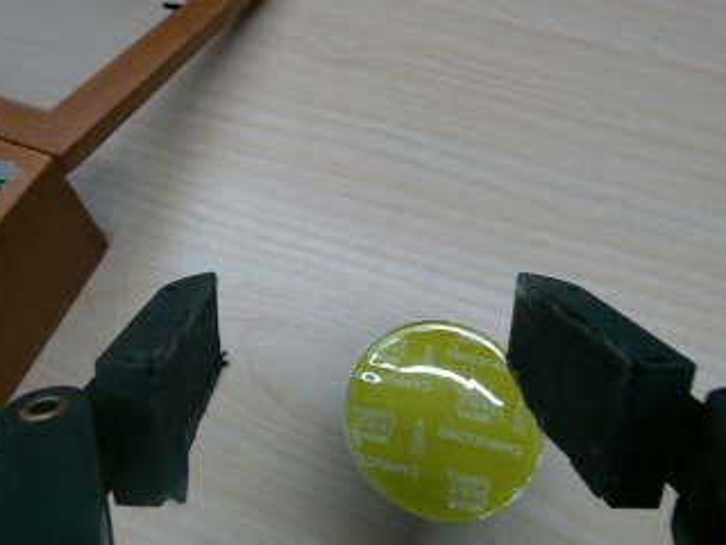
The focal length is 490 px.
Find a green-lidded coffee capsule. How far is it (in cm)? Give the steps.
Pixel: (443, 437)
Endpoints: (394, 333), (481, 516)
Apparent size = √((481 − 394)² + (516 − 333)²) = 203 px
Actual size ≈ 5.0 cm
Distance = focal length × actual size ÷ apparent size = 490 × 5.0 ÷ 203 = 12.1 cm
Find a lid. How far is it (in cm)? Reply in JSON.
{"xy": [62, 128], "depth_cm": 16.1}
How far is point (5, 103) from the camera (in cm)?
16.8
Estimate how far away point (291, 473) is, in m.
0.15
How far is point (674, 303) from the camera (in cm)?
18.7
